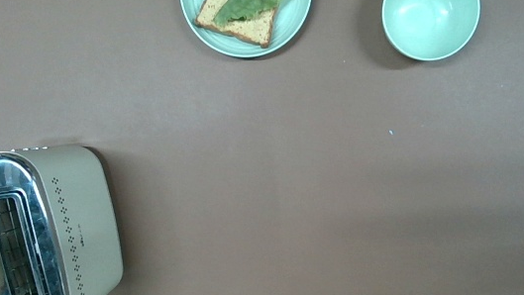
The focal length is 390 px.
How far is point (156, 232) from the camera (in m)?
0.650
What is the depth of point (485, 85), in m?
0.595
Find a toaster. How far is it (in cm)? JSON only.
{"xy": [40, 200], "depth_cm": 46.8}
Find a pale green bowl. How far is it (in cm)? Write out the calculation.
Location: (431, 7)
Edge pixels: (382, 10), (479, 10)
Size in the image = 479 - 382 = 97 px
Actual size: about 13.5 cm
Distance from the camera = focal length * actual size / size in the image = 390 * 13.5 / 97 = 54.3 cm
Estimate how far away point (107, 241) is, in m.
0.599
